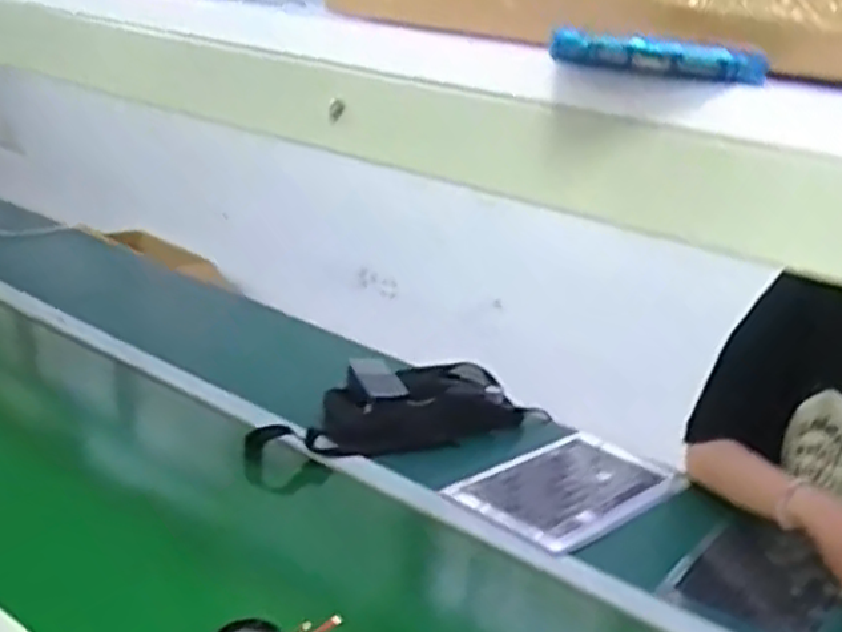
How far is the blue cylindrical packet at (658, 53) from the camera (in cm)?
33.0
